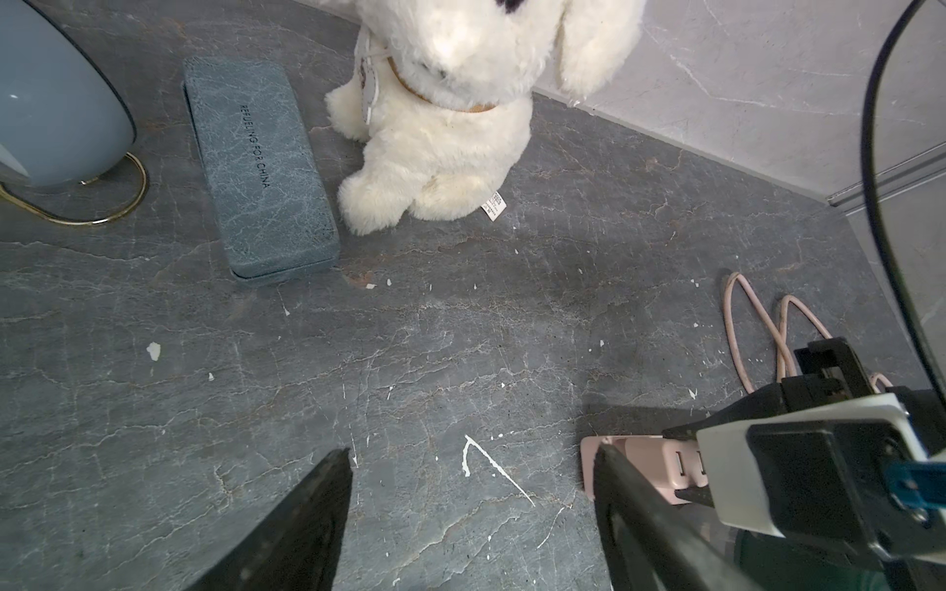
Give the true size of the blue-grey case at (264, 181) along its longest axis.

16.2 cm

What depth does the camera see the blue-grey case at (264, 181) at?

22.1 cm

